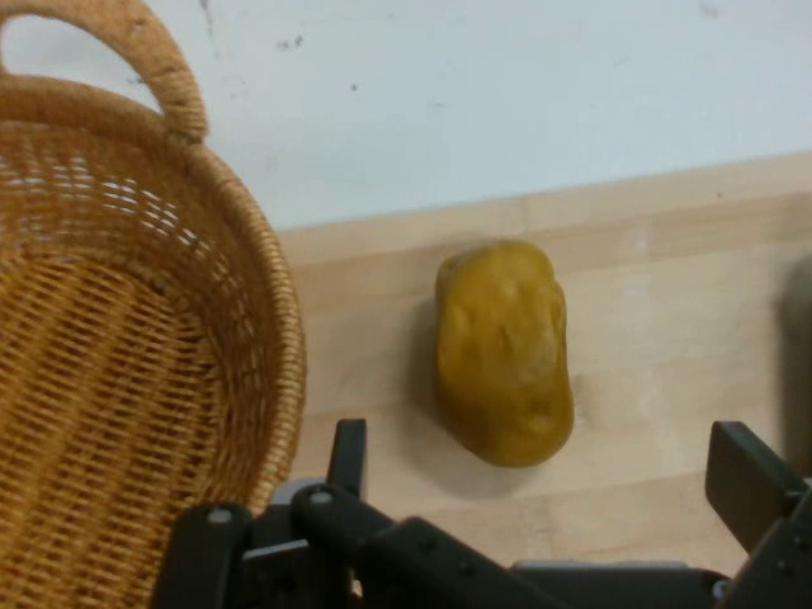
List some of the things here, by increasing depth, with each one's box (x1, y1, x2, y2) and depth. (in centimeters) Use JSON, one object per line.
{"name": "yellow potato", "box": [436, 241, 573, 467], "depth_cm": 28.3}
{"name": "brown wicker basket", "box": [0, 0, 304, 608], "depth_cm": 33.6}

